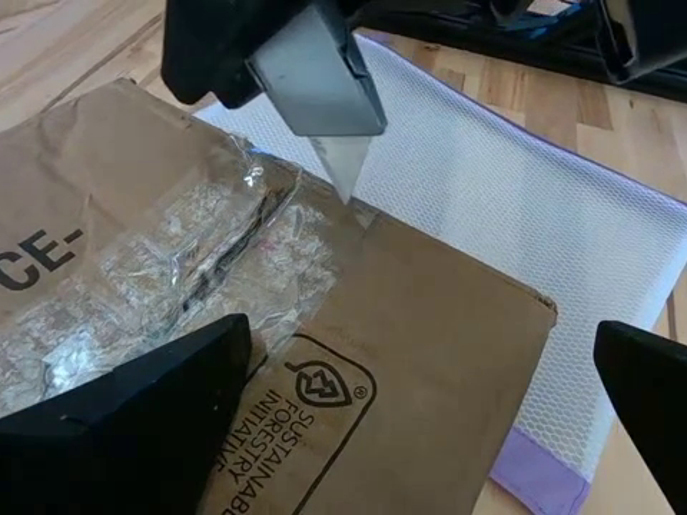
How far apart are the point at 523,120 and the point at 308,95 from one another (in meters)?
0.342

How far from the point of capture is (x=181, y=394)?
3.05 inches

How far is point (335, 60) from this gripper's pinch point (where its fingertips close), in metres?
0.071

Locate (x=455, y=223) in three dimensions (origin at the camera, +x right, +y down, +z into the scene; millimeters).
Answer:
(75, -22, 304)

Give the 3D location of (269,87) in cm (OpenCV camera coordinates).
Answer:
(-1.9, -4.5, 12.4)

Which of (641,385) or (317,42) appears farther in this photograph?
(317,42)

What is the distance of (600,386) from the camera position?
92mm

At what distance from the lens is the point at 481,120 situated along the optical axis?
0.380 meters

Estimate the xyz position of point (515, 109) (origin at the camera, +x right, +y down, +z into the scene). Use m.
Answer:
(0.159, -0.136, 0.416)

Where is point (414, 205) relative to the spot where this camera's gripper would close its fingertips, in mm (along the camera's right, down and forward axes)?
(32, -55, 203)

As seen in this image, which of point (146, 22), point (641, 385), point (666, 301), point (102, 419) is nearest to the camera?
point (102, 419)

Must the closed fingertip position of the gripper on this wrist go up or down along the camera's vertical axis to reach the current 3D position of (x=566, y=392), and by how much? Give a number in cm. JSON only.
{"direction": "down", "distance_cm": 5.1}

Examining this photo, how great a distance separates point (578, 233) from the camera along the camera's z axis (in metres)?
0.313

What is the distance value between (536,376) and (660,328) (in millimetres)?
101

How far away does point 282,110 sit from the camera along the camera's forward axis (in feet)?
0.409

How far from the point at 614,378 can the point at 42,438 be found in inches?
3.79

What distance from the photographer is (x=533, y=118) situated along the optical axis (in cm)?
40.9

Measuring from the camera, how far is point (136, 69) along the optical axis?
38.7cm

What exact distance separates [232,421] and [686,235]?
359mm

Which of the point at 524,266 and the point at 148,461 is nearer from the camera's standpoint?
the point at 148,461

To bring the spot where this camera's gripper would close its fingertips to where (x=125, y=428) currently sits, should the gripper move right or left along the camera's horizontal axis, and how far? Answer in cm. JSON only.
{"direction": "left", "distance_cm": 4.6}

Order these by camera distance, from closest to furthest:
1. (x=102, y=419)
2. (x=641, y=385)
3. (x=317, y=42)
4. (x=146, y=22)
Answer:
(x=102, y=419) < (x=641, y=385) < (x=317, y=42) < (x=146, y=22)

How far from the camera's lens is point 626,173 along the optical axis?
374 mm

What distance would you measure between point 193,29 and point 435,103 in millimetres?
304

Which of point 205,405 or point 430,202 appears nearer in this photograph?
point 205,405

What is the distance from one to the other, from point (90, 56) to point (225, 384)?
39.3 cm

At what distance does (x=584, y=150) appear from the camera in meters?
0.388
